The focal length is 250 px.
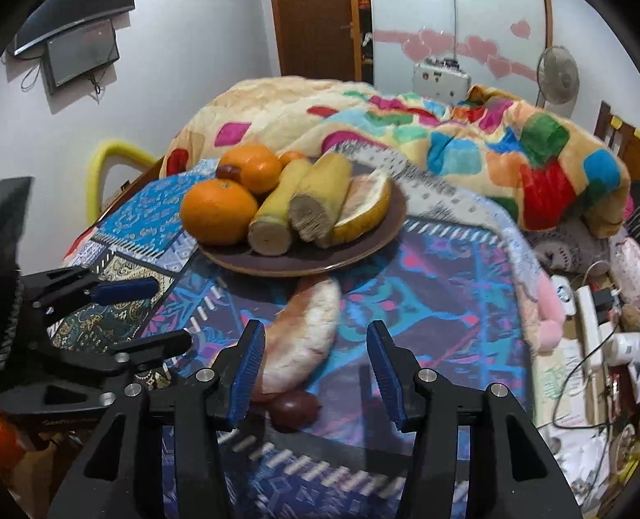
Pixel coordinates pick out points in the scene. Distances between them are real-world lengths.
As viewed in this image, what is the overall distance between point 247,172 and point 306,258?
3.57 inches

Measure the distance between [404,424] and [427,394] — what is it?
1.2cm

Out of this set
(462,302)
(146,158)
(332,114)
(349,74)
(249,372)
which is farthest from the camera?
(349,74)

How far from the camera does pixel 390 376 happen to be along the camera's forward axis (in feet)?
0.259

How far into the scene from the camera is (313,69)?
206.2 centimetres

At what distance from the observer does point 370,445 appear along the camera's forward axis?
10.3cm

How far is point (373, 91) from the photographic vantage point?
31.31 inches

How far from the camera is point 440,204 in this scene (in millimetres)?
230

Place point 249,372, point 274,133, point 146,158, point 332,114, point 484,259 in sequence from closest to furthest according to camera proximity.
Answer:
point 249,372, point 484,259, point 274,133, point 332,114, point 146,158

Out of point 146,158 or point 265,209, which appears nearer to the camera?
point 265,209

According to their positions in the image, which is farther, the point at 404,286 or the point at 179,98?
the point at 179,98

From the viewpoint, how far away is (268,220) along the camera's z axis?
0.576 feet

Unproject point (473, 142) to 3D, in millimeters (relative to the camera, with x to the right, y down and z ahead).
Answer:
(344, -264, 445)

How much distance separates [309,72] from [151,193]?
2.569m

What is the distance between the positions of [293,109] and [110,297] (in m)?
0.592

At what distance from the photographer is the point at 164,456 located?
0.091 metres

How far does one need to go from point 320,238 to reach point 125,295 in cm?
15.3

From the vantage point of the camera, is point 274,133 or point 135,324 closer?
point 135,324

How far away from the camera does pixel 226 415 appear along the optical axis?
6.0 cm

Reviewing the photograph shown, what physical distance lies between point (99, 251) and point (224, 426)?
318mm

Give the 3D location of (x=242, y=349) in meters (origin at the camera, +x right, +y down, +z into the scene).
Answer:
(-0.031, 0.036, 0.092)

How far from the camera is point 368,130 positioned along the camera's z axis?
0.466 meters

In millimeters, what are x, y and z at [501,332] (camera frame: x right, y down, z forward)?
(126, 50, 137)
